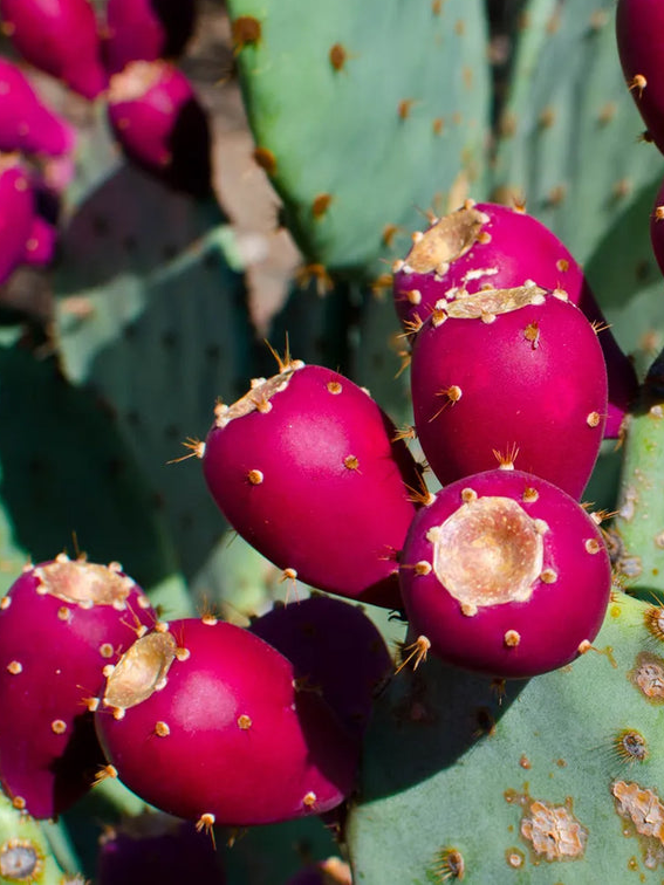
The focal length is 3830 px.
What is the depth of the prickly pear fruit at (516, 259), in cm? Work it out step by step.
Edge pixels: (395, 262), (637, 392)
True size ≈ 6.3 cm
Apparent size = √((637 − 395)² + (392 − 262)²) = 275 px
Depth = focal length × true size / apparent size = 3830 × 6.3 / 275 = 87.7 cm
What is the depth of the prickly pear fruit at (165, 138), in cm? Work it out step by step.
Edge pixels: (134, 62), (203, 199)
True size ≈ 5.3 cm
Apparent size = √((203 − 134)² + (199 − 62)²) = 153 px
Depth = focal length × true size / apparent size = 3830 × 5.3 / 153 = 132.7 cm
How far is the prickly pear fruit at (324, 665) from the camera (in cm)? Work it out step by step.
Edge pixels: (255, 619), (362, 734)
True size ≈ 3.7 cm
Apparent size = √((362 − 255)² + (734 − 619)²) = 157 px
Depth = focal length × true size / apparent size = 3830 × 3.7 / 157 = 90.3 cm
